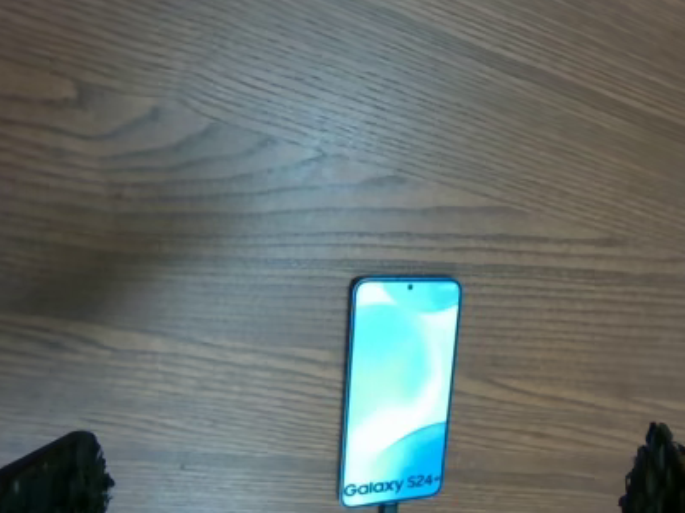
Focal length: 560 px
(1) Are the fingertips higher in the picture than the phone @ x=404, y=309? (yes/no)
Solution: No.
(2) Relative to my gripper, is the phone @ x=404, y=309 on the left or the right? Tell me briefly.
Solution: Right, judging by the image.
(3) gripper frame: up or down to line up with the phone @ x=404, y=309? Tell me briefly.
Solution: Shift down.
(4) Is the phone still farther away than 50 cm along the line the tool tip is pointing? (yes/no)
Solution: No
